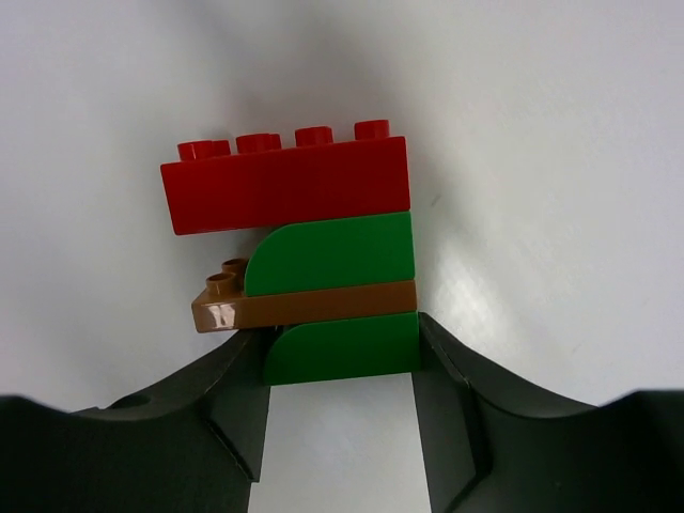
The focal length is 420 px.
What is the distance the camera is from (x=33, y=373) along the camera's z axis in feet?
0.521

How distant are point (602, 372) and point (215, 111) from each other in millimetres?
167

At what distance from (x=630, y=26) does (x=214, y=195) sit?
0.134 metres

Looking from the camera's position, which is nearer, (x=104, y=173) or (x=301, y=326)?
(x=301, y=326)

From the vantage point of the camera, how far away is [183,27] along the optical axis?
12.9 cm

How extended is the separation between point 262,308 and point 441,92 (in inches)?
3.43

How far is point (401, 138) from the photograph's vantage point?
0.106 metres

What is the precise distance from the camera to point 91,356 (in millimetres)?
157

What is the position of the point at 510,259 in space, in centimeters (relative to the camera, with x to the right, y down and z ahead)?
(5.6, -0.1, 14.6)

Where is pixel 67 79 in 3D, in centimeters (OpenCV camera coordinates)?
(-9.0, -5.8, 13.3)

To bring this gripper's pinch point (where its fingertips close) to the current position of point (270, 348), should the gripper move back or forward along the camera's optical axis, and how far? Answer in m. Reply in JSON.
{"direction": "back", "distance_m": 0.027}

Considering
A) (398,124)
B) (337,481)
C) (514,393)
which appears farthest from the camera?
(337,481)

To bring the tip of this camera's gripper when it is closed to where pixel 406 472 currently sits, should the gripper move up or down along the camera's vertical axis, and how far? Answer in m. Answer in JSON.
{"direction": "down", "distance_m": 0.064}

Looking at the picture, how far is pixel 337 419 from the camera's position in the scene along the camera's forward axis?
16.3cm

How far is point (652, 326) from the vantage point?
0.152 metres

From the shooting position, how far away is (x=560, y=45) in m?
0.129

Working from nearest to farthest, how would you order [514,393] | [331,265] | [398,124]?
[514,393]
[331,265]
[398,124]

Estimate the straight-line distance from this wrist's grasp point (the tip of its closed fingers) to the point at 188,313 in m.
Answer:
0.056

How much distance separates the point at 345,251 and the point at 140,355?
96 millimetres

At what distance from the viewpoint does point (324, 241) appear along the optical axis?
11.2cm

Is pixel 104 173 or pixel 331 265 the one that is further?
pixel 104 173

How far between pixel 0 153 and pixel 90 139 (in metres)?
0.031

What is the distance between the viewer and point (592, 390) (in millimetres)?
159

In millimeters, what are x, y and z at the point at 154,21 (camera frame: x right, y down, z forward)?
(-60, -74, 128)

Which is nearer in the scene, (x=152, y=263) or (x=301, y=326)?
(x=301, y=326)

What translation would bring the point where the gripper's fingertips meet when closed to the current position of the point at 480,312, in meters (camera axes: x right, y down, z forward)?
(0.050, -0.003, 0.003)
